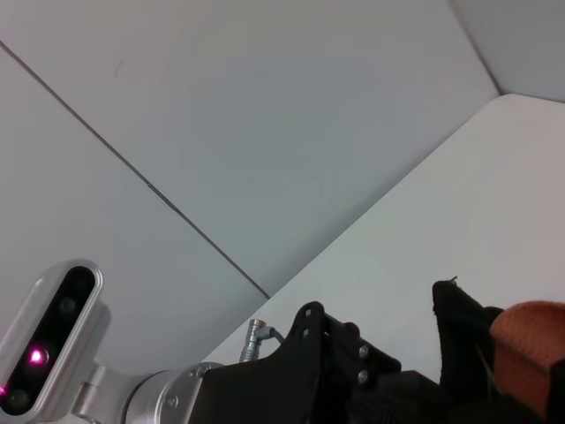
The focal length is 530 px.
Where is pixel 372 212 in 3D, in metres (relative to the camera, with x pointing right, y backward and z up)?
(0.108, -0.679, 0.001)

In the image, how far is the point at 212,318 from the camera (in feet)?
2.269

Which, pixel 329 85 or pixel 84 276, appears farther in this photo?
pixel 329 85

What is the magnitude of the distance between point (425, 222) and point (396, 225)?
0.039 metres

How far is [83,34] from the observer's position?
0.517m

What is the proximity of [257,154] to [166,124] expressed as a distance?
0.358 ft

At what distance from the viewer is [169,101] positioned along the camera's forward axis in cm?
56.8

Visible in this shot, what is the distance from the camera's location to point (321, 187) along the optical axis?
0.669 m

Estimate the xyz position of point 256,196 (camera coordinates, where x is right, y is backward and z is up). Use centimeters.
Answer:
(-3.9, -64.4, 2.0)

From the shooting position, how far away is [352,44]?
2.000ft

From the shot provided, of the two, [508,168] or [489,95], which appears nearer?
[508,168]

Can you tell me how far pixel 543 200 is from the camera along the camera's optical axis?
0.510 metres

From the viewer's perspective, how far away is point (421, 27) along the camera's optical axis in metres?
0.630

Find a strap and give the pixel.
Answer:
(530,339)

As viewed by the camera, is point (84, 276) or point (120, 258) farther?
point (120, 258)

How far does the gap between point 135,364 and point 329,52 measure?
45.0 centimetres

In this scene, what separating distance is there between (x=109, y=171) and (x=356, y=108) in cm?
29.3

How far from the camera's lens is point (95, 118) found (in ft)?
1.806
